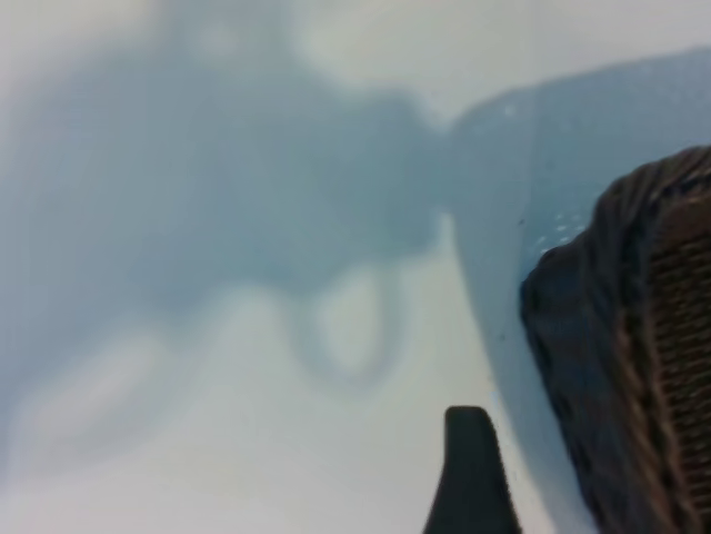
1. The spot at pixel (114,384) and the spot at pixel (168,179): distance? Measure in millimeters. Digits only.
80
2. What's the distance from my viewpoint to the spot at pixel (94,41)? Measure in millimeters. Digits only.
224
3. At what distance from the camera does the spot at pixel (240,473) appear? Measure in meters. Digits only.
0.226
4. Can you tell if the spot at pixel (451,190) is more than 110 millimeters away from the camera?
Yes
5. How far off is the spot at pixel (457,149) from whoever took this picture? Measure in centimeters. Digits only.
26.5
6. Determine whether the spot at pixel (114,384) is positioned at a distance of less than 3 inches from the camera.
No
